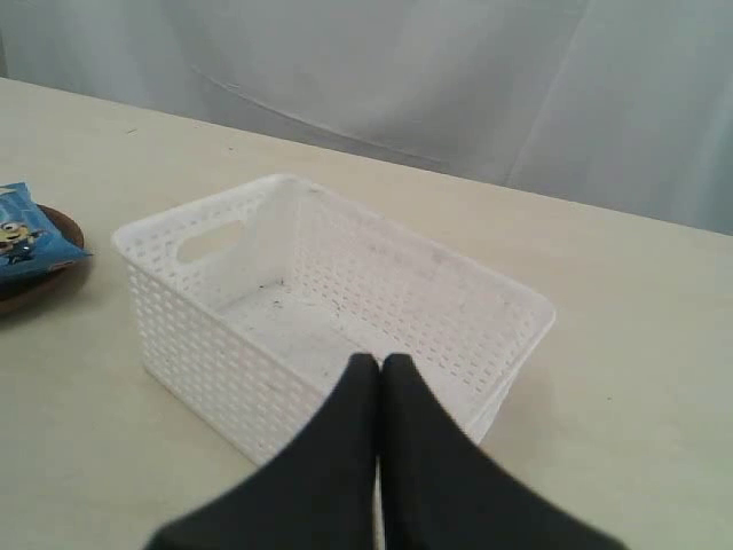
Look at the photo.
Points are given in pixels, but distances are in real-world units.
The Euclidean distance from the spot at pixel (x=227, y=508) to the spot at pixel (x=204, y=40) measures 1088 mm.
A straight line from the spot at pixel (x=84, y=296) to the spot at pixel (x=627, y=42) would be 848 mm long.
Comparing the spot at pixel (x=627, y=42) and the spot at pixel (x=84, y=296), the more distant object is the spot at pixel (x=627, y=42).
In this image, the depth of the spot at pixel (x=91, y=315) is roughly 386 mm.
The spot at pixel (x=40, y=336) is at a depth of 363 mm.
